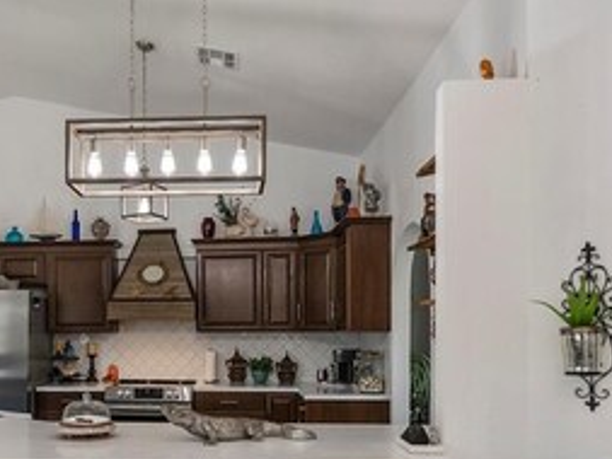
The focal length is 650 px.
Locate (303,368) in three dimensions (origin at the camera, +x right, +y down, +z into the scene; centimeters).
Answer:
(-5, 128, 588)

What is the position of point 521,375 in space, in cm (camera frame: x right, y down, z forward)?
(82, 60, 274)

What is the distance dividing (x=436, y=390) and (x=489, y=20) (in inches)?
65.8

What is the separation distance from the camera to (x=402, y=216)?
4.83m

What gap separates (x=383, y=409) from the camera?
16.5 feet

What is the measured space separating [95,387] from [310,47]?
3245mm

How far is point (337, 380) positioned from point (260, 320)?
87cm

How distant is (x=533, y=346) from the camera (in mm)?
2745

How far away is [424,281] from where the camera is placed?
5236 millimetres

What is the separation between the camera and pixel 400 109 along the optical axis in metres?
4.90

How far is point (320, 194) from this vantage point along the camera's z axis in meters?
6.19

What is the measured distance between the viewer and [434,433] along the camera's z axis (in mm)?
2736

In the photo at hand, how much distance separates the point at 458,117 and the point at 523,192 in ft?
1.28

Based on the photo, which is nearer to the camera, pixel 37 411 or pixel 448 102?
pixel 448 102

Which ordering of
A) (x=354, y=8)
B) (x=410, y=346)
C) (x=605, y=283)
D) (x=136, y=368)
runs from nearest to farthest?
(x=605, y=283) < (x=354, y=8) < (x=410, y=346) < (x=136, y=368)

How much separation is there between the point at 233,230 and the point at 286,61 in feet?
6.18

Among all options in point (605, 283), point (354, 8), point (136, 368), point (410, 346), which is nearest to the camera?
point (605, 283)

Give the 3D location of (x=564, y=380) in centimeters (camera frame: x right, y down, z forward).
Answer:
(95, 60, 269)

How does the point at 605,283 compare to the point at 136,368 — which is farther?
the point at 136,368

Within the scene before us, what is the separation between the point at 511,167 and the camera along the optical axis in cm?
283

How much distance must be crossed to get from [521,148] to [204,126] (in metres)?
1.37

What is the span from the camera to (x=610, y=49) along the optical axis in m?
2.78

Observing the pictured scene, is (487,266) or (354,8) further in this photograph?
(354,8)
